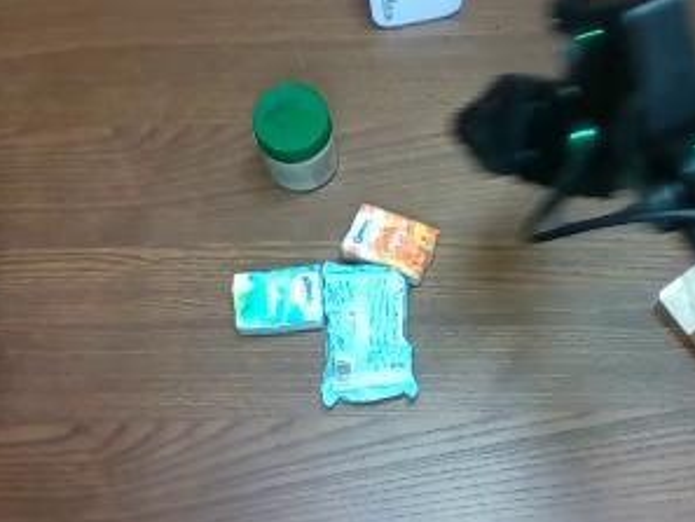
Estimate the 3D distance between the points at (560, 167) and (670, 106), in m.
0.115
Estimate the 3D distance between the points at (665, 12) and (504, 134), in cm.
15.8
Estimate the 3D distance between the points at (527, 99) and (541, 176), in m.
0.051
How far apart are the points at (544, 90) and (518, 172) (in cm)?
5.5
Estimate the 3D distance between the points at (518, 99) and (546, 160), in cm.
4.4
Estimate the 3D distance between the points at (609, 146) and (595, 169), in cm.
2.3
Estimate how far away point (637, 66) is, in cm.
59.2
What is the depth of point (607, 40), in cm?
59.9
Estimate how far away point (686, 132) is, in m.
0.597
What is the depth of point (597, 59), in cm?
61.4
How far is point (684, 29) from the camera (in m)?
0.578
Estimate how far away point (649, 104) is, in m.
0.585
